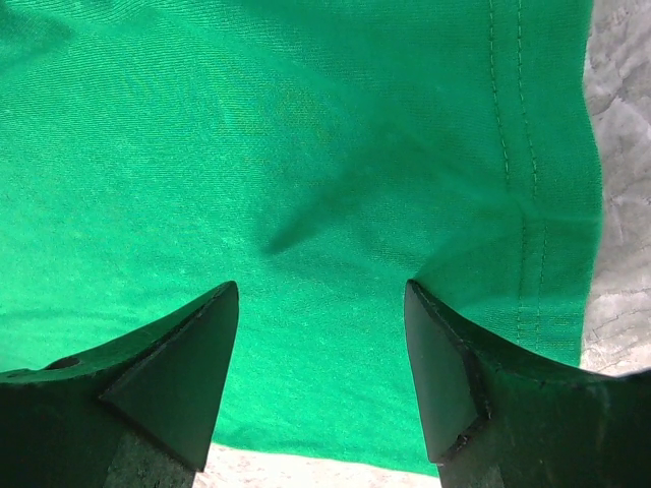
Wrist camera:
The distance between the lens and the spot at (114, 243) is 18.1 cm.
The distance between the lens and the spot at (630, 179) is 10.5 cm.
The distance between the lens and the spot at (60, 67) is 13.0 cm.
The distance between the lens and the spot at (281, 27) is 10.4 cm.
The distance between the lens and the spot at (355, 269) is 15.0 cm.
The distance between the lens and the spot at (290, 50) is 10.7 cm.
